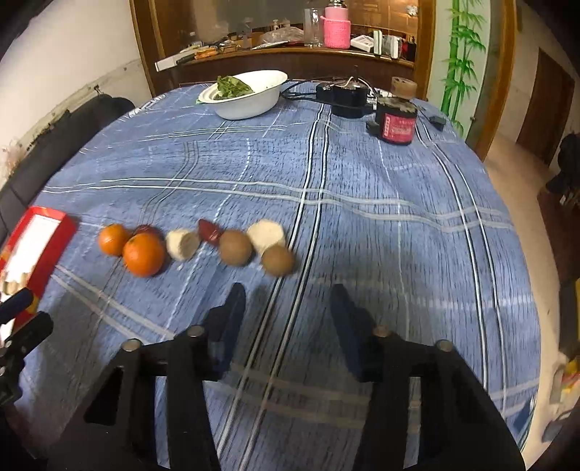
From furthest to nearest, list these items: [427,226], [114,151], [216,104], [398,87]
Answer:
1. [114,151]
2. [216,104]
3. [398,87]
4. [427,226]

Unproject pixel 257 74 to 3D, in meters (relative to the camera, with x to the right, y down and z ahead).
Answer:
(-0.055, -0.299, 0.330)

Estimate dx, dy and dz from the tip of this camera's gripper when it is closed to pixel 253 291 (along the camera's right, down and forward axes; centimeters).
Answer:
(-2.3, -0.1, 1.1)

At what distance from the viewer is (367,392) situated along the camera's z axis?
0.303 ft

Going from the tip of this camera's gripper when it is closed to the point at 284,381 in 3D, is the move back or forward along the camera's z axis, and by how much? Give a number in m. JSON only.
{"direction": "back", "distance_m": 0.026}

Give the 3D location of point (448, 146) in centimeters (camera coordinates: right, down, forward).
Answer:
(21.4, -11.9, 22.1)

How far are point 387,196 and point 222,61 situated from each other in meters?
0.826

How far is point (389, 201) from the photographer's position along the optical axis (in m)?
0.175

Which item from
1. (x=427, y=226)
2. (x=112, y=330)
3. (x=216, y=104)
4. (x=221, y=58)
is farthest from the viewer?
(x=221, y=58)

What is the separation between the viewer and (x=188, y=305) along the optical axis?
5.30 inches

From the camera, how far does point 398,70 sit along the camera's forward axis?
425 mm

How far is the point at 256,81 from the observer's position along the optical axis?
332 millimetres

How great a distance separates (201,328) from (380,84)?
688 millimetres

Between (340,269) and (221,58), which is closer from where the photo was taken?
(340,269)

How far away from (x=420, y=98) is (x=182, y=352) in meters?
0.713

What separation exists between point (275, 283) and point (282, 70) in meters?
0.701

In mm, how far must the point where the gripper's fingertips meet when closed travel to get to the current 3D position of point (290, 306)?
7

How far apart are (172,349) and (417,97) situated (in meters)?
0.711

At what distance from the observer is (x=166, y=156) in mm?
257

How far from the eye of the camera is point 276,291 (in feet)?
0.455

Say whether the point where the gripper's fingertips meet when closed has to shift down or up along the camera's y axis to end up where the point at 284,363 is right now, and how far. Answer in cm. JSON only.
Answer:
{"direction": "down", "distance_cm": 3.4}

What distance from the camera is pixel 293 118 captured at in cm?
30.3

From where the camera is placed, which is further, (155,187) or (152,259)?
(155,187)

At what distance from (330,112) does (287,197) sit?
0.215 m

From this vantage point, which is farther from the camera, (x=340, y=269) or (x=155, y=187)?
(x=155, y=187)

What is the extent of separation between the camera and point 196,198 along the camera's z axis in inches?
7.82

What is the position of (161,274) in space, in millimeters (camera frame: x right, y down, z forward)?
(-96, 29, 151)
